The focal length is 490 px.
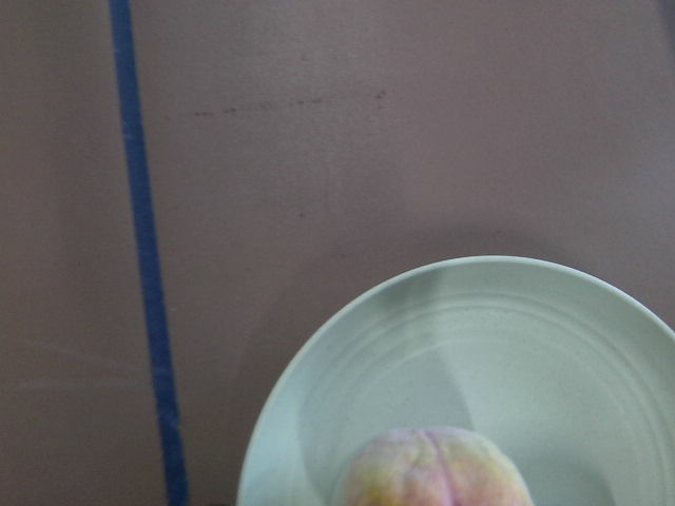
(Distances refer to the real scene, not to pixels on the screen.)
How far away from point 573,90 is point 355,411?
205 millimetres

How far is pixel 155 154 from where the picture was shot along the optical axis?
244mm

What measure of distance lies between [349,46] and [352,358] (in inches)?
6.35

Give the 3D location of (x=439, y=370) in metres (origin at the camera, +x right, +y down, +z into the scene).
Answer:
(0.049, 0.058, 0.236)

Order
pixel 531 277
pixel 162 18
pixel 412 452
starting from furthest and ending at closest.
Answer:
pixel 162 18, pixel 531 277, pixel 412 452

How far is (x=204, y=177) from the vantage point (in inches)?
9.63

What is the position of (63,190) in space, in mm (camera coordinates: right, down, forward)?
(-135, -30, 239)

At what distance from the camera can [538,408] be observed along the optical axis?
0.237 meters

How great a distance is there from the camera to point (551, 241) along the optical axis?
254 mm

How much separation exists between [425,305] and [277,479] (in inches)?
4.00

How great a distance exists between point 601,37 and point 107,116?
0.878ft

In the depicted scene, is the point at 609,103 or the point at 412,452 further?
the point at 609,103

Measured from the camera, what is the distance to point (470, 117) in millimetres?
258

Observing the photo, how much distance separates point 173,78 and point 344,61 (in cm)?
8.8

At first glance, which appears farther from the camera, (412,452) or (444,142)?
(444,142)

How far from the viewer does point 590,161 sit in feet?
0.854

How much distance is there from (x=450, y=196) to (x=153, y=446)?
0.624 ft

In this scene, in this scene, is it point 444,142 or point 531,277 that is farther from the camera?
point 444,142

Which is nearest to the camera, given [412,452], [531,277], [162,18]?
[412,452]

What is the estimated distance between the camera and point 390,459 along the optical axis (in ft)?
0.578

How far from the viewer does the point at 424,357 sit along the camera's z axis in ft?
0.771

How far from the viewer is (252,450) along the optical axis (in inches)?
7.90

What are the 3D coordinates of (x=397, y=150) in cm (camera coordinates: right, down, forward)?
(3.0, -5.3, 25.3)
